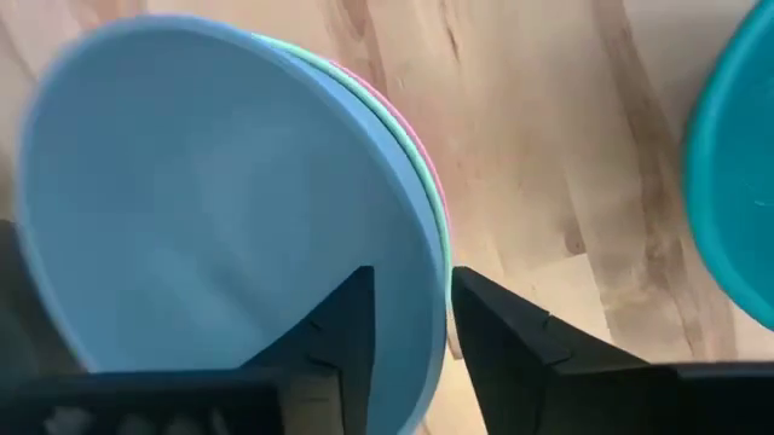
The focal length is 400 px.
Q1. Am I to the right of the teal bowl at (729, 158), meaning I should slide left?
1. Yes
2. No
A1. 2.

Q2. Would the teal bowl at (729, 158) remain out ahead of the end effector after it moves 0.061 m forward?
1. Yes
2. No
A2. 1.

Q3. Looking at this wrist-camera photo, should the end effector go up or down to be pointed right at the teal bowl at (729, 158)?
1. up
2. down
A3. 1.

